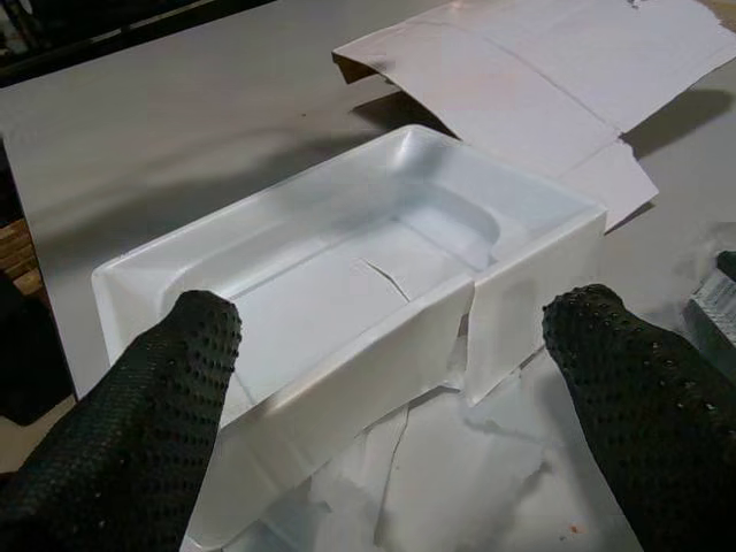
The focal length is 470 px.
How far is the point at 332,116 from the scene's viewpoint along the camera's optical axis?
0.289m

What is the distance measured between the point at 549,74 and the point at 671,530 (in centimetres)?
20.2

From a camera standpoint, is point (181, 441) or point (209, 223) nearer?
point (181, 441)

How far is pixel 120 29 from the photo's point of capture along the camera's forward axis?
2.901ft

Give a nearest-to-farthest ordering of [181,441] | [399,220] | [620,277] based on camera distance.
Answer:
[181,441]
[620,277]
[399,220]

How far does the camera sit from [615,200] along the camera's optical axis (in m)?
0.177

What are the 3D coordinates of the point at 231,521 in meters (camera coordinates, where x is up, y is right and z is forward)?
(-0.061, -0.033, 0.112)

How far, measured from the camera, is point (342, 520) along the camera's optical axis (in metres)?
0.111

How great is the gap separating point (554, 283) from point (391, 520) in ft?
0.274

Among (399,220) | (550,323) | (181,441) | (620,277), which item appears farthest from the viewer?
(399,220)

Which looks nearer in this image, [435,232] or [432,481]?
[432,481]

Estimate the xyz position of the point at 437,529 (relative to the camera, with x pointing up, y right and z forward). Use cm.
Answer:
(-6.1, 1.7, 10.8)

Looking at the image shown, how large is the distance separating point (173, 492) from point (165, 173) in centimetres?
23.7

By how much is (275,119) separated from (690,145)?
9.03 inches

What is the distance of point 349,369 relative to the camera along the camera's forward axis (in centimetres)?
11.2

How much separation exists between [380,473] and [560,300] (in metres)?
0.063

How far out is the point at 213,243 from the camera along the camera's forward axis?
0.591 ft

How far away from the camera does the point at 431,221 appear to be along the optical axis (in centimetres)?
18.9

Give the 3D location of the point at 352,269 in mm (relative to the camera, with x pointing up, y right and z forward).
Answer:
(0, -6, 181)

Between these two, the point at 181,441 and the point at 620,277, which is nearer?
the point at 181,441

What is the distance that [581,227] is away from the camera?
140 millimetres

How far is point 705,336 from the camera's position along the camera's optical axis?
0.127m

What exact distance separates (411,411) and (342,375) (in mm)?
32
